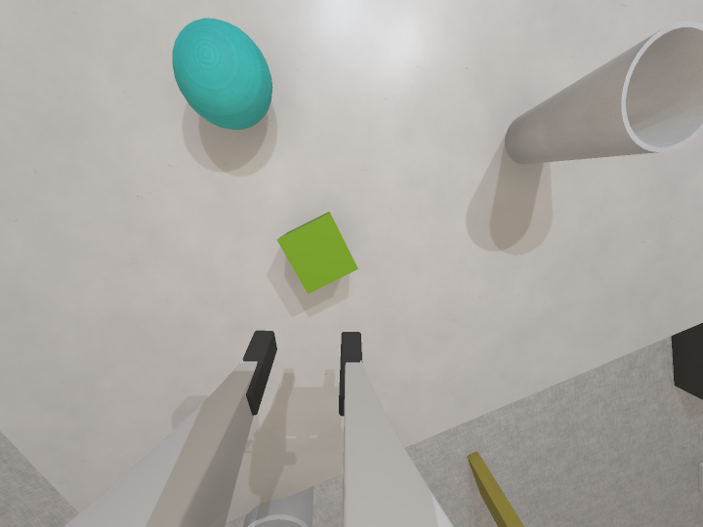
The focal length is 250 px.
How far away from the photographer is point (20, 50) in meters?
0.20

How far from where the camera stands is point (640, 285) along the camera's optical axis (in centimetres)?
31.0

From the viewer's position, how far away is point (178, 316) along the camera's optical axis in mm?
258

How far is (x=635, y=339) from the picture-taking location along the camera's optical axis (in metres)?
0.33

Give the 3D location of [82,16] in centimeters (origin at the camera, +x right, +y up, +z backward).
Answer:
(-21.3, 19.6, -19.8)

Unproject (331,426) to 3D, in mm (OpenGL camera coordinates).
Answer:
(-25, -202, -308)

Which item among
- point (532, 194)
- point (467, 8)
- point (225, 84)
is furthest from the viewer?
point (532, 194)

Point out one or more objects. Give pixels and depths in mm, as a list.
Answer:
- block [317,253]: 200 mm
- cup [601,104]: 157 mm
- ball [222,73]: 162 mm

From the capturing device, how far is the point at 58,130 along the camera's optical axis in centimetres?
21.2

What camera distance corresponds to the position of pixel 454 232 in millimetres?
270

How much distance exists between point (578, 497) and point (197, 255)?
2.09 meters

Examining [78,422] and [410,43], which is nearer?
[410,43]

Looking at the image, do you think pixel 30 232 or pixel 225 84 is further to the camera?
pixel 30 232

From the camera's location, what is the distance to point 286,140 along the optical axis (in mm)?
233

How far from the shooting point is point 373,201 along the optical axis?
9.98 inches

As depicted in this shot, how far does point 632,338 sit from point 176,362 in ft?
1.84

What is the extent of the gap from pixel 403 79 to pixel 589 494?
211.2 centimetres

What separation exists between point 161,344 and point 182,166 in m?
0.18
